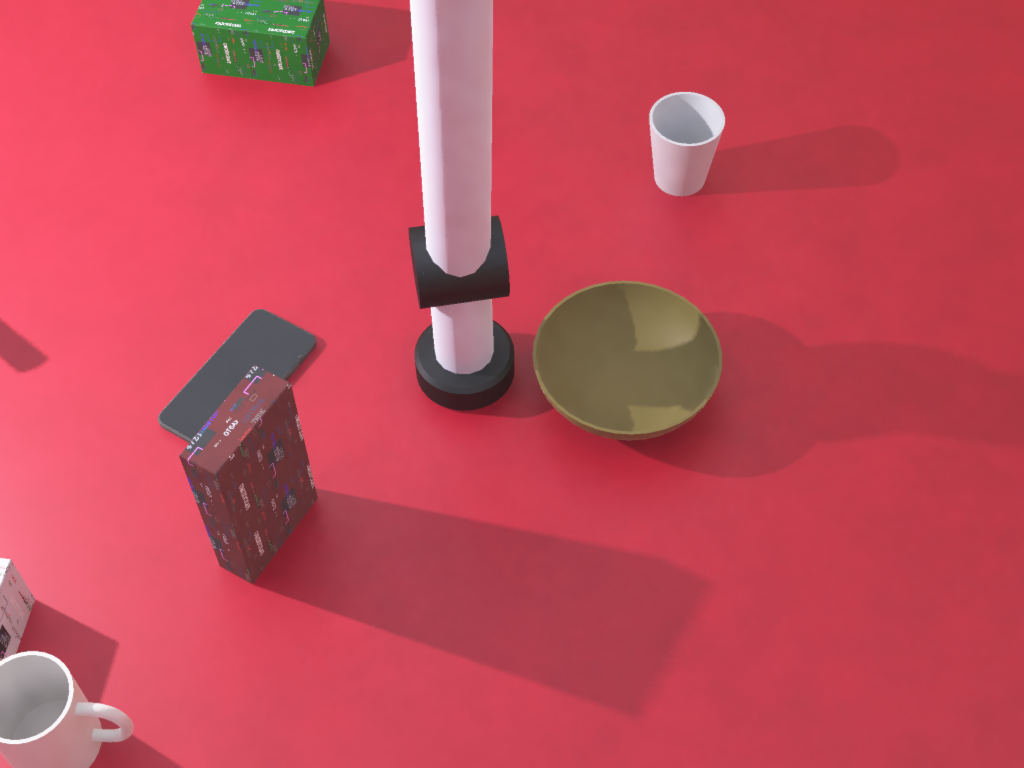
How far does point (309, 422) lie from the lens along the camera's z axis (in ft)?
4.423

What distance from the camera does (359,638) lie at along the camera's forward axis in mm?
1224

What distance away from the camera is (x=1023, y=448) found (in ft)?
4.346

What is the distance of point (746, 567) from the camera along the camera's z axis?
49.56 inches

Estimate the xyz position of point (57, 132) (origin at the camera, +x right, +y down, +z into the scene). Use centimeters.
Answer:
(-48.5, -26.8, 156.2)

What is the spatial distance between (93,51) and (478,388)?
0.651 m

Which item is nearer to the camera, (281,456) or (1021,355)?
(281,456)

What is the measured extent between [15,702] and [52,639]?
3.02 inches

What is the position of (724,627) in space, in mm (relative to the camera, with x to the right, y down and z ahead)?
(178, 204, 1227)

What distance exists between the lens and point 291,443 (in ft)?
3.944

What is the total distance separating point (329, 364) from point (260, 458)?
0.781 feet

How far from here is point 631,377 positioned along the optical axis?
4.490ft

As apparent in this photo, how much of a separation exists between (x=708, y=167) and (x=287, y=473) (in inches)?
21.63

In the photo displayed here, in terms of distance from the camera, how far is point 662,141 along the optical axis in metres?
1.436

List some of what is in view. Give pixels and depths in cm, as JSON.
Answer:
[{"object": "phone", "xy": [231, 364], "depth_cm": 137.6}, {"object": "box", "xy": [251, 473], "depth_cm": 115.9}]

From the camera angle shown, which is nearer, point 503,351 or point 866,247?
point 503,351

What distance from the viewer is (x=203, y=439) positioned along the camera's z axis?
44.20 inches

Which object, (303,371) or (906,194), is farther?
(906,194)
